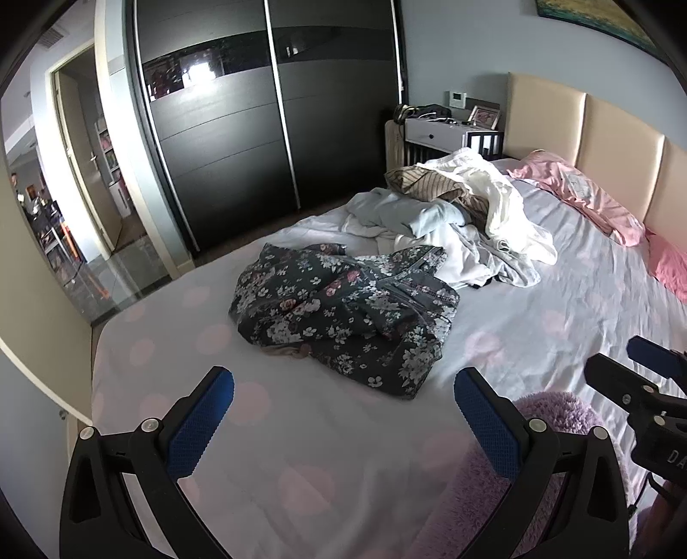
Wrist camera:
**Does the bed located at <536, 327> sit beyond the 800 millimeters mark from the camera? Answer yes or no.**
no

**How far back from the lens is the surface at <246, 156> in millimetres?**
roughly 1135 millimeters

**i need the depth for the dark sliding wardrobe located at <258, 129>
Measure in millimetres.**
roughly 1076 millimeters

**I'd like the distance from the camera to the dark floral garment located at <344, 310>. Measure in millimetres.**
roughly 421 millimeters

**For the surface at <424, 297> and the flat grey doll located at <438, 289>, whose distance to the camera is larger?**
I can't find the flat grey doll in this picture.

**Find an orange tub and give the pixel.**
I don't see an orange tub.

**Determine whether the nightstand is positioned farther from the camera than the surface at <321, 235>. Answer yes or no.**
yes

